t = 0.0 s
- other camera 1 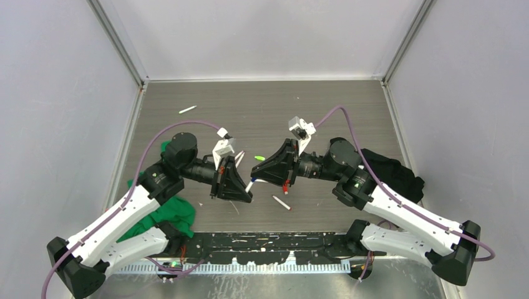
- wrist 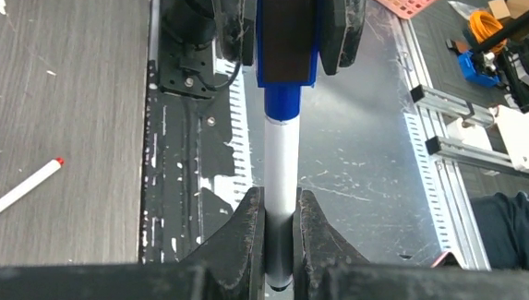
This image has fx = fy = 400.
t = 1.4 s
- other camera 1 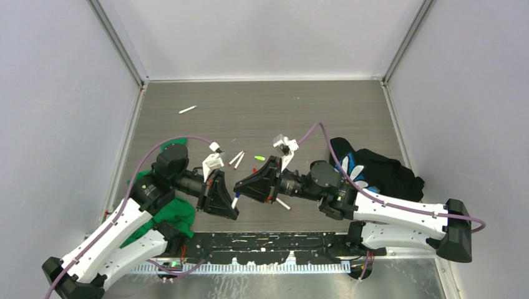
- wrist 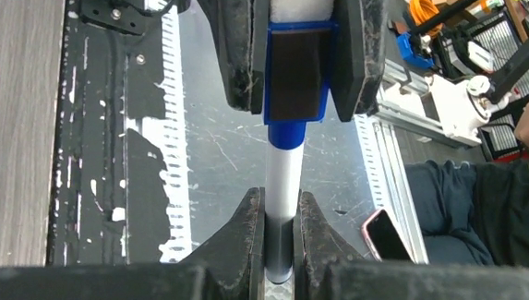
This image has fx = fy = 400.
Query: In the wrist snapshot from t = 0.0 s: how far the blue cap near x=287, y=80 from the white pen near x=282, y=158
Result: 23 millimetres
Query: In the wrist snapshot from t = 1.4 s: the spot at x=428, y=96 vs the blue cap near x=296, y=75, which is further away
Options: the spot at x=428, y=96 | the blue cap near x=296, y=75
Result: the spot at x=428, y=96
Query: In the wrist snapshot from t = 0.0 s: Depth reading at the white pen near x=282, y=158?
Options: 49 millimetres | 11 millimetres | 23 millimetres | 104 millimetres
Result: 104 millimetres
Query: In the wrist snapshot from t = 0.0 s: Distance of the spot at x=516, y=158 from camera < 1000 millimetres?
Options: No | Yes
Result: Yes
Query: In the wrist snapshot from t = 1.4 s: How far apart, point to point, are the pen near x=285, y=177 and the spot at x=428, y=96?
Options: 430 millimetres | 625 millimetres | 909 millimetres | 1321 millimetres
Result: 909 millimetres
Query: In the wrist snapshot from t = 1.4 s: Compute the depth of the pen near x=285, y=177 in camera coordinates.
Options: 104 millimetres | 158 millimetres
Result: 104 millimetres
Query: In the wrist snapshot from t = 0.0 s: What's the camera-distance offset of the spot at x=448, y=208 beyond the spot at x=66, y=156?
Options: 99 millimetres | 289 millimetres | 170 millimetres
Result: 289 millimetres
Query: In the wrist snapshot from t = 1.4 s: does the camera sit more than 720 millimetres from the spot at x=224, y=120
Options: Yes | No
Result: No
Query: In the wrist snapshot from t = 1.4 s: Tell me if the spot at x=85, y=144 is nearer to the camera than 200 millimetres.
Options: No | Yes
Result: No
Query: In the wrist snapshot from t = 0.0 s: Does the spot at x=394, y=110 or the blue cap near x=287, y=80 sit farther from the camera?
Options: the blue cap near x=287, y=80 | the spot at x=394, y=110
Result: the spot at x=394, y=110
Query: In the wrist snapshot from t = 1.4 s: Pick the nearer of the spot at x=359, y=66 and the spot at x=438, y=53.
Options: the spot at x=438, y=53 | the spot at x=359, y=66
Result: the spot at x=359, y=66
